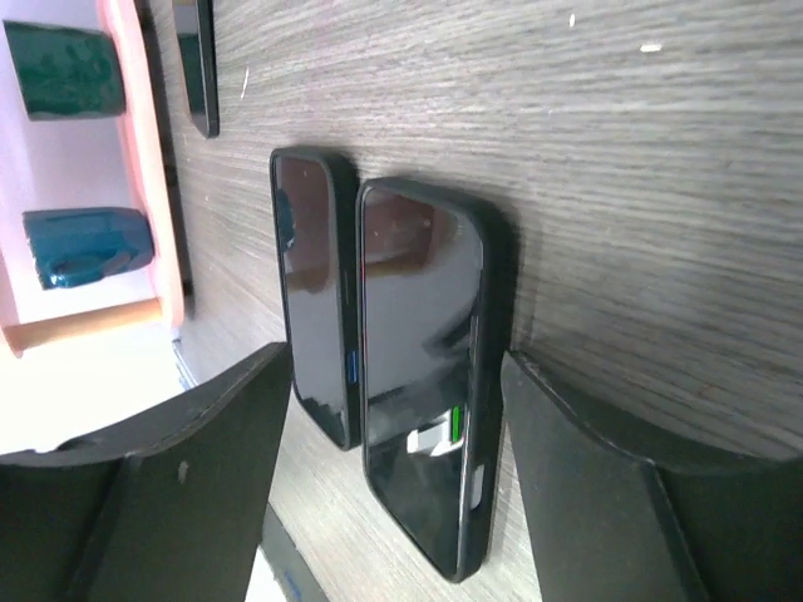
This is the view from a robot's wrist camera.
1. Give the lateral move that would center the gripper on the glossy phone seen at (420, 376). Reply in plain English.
Around 9mm to the right.
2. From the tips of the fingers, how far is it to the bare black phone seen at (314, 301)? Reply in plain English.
The bare black phone seen at (314, 301) is 107mm away.
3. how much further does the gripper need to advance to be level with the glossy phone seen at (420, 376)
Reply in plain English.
13mm ahead.
